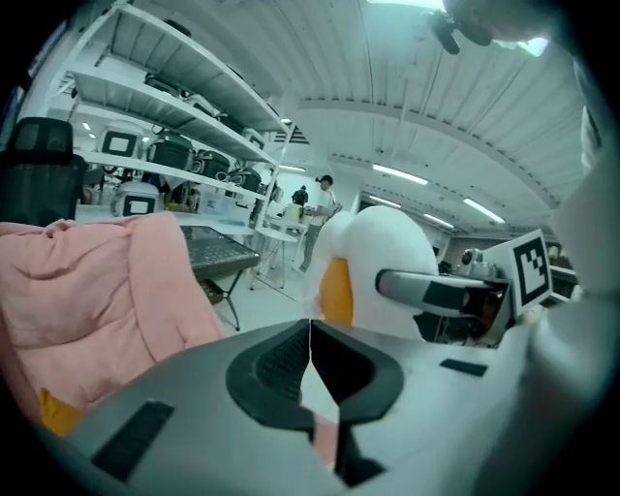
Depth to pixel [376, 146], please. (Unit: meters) Roughly 2.700 meters.
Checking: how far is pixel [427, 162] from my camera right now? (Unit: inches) Roughly 92.1 inches.
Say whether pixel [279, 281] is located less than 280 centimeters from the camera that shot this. Yes.
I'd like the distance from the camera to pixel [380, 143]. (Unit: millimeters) Roughly 2534 millimeters.
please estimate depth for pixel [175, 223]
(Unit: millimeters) Roughly 314 millimeters.
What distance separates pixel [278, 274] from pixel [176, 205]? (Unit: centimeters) Roughly 190.7 centimeters.
